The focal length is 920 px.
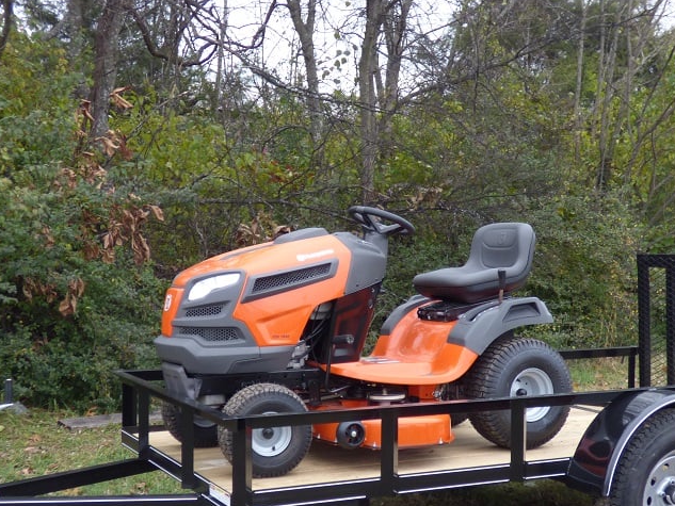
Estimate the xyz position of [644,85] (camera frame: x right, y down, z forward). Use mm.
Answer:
(4345, -2368, 12892)

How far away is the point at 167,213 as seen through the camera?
28.0 ft

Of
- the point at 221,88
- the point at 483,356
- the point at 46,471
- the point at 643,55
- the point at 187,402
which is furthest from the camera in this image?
the point at 643,55

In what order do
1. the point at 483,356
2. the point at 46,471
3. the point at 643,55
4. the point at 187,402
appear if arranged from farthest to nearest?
the point at 643,55 > the point at 46,471 > the point at 483,356 > the point at 187,402

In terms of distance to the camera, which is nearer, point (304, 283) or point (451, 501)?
point (304, 283)

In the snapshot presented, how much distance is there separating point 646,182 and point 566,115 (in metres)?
1.87

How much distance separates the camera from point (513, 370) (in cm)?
441

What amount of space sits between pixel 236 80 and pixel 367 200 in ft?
5.79

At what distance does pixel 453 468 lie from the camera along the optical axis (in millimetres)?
3919

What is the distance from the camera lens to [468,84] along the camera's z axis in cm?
988

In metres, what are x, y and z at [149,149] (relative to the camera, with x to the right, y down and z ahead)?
(-1.78, -0.98, 8.83)

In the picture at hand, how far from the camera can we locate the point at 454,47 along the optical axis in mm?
10462

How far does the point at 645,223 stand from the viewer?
12.1 m

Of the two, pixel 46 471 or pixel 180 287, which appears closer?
pixel 180 287

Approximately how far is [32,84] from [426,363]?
18.0 feet

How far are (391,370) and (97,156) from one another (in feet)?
14.3

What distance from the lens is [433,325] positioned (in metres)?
4.57

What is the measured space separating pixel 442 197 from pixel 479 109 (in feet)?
3.71

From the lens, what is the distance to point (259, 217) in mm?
8599

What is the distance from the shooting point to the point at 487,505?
4995mm

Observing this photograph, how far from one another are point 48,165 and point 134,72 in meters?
8.16

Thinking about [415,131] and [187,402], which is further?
[415,131]

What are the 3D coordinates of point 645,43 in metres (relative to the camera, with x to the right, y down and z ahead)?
(4.17, -2.84, 12.33)
